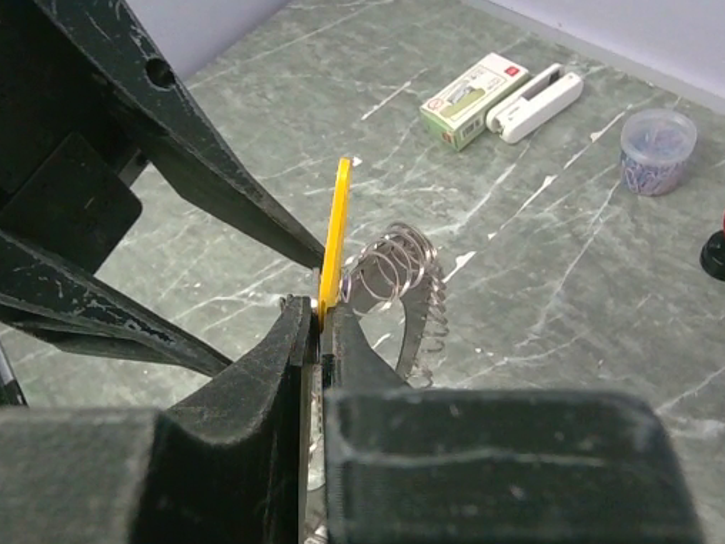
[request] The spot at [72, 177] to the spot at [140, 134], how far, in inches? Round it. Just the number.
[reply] 1
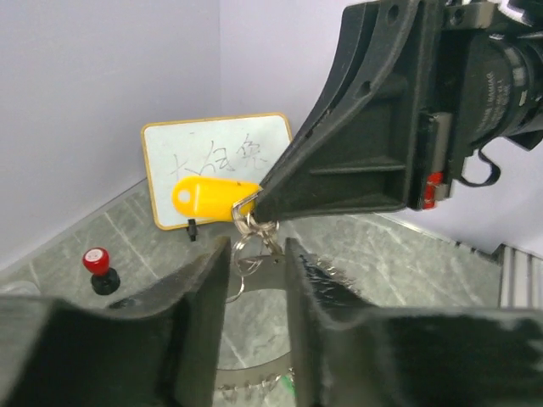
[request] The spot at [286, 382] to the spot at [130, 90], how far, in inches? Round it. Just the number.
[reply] 22
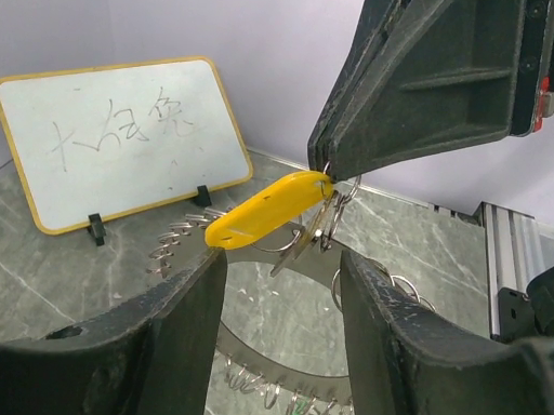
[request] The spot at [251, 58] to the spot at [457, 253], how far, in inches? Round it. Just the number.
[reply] 18
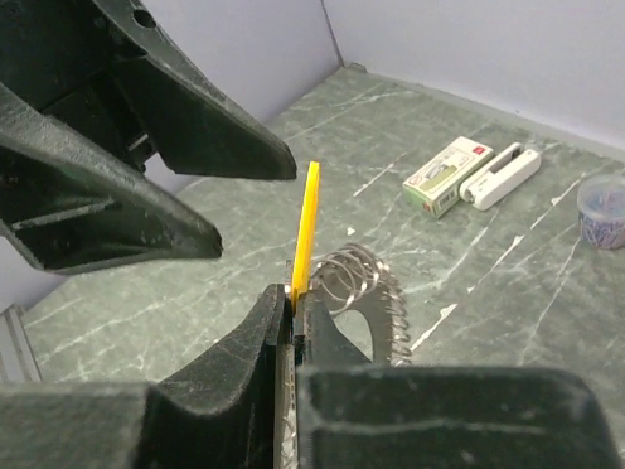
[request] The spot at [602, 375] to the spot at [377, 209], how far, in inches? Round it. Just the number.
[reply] 13
